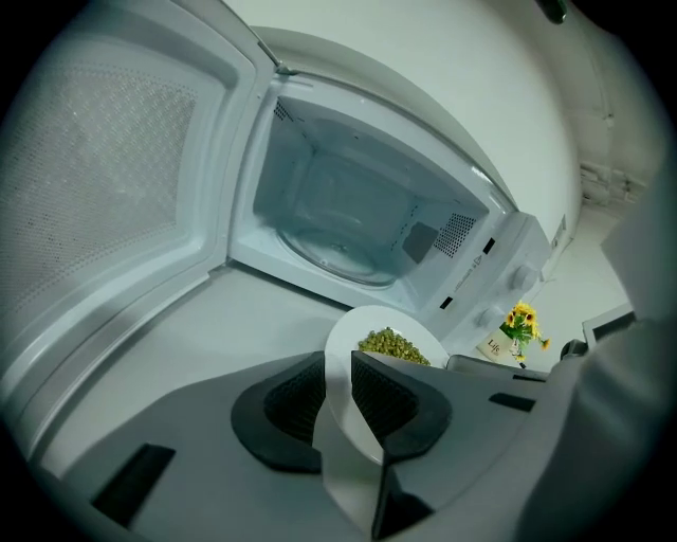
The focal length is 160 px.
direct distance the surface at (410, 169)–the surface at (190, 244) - 0.357 metres
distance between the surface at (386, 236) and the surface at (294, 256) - 0.302 metres
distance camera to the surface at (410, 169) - 0.257 metres
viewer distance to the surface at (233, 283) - 0.194 metres
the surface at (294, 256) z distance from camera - 0.217 metres
